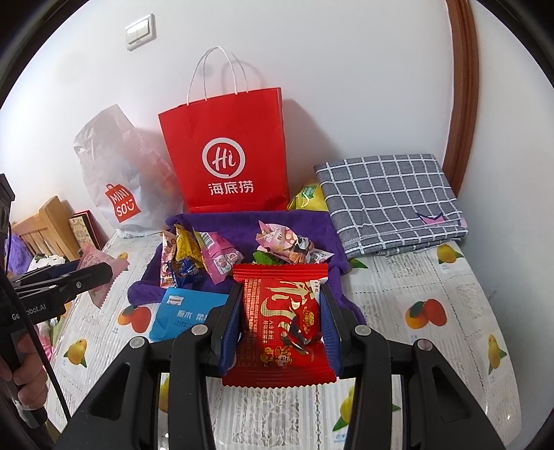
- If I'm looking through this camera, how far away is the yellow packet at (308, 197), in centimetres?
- Around 43.8 centimetres.
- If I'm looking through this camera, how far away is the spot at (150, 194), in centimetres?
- Around 39.2 centimetres.
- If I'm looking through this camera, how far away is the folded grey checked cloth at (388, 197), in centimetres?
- Around 41.5 centimetres.
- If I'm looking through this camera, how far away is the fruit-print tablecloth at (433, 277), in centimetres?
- Around 31.1 centimetres.
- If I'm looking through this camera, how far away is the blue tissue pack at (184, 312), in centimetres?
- Around 24.0 centimetres.
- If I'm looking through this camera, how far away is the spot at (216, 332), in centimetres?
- Around 7.5 centimetres.
